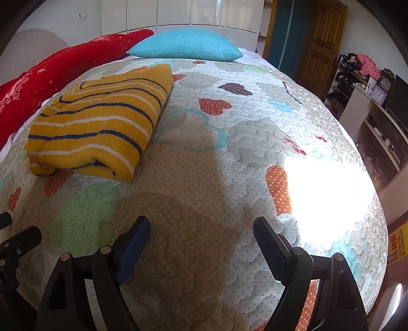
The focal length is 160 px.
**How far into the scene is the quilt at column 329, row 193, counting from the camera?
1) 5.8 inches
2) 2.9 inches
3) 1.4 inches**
1

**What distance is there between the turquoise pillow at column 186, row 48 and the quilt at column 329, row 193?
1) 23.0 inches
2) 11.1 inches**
1

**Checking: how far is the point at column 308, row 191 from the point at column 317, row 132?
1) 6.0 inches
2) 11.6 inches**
1

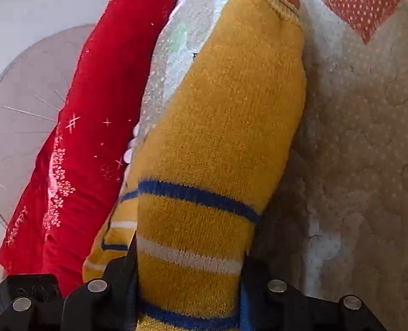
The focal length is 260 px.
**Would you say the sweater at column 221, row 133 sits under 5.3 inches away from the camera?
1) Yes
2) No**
1

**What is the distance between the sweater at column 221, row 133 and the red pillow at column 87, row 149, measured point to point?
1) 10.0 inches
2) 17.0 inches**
2

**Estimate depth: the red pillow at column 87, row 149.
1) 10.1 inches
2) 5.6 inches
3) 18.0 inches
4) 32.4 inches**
3

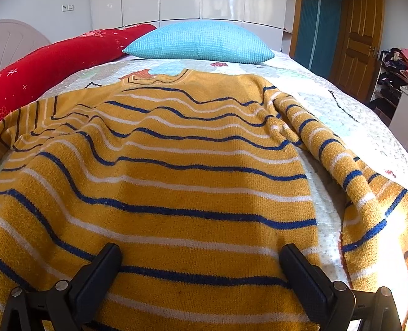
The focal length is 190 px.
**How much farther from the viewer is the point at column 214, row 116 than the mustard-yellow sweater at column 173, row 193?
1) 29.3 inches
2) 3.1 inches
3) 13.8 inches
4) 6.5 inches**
2

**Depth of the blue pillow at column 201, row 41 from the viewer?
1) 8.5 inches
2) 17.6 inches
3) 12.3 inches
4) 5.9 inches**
2

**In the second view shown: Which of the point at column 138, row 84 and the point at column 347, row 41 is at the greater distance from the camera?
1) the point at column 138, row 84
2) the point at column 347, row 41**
1

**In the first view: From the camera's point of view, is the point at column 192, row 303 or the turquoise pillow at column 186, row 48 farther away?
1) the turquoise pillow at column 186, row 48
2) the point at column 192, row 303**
1

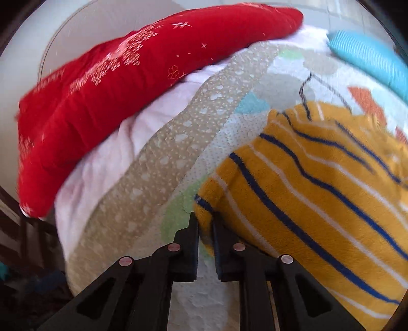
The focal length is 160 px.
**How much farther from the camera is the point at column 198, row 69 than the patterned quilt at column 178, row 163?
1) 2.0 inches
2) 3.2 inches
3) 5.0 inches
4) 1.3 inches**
3

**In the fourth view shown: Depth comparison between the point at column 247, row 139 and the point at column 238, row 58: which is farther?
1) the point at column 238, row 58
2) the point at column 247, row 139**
1

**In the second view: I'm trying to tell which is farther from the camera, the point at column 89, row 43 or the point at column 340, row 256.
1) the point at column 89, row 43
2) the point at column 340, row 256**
1

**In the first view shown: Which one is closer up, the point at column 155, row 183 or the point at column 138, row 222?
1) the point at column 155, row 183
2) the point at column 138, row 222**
2

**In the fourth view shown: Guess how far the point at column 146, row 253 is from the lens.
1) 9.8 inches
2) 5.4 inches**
2

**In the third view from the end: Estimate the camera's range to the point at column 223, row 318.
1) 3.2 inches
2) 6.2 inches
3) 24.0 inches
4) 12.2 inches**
1

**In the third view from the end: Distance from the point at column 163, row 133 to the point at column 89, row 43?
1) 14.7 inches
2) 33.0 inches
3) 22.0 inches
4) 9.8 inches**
3

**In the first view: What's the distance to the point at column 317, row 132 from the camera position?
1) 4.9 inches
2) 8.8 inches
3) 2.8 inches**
2

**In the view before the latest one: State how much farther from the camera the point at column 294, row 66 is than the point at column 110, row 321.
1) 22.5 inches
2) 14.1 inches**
1

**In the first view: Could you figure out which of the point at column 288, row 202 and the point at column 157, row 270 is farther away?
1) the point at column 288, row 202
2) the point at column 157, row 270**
1

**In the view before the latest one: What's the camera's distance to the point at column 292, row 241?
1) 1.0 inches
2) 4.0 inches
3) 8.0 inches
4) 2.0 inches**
2

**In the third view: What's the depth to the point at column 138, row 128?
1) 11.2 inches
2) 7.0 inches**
2

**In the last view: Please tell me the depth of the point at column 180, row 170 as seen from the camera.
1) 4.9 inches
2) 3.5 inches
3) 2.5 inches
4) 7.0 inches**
4

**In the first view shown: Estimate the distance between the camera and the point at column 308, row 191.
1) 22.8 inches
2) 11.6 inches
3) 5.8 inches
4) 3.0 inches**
3

